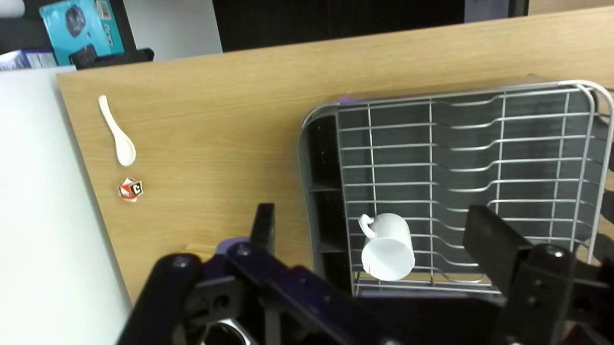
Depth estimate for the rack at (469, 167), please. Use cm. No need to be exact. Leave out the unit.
53
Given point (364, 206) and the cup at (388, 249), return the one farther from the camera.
point (364, 206)
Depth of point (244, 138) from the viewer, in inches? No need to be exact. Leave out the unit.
25
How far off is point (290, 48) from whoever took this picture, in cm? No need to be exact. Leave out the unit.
55
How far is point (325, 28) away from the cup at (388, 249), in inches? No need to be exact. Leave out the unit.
37
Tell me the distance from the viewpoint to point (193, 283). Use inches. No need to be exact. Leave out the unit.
4
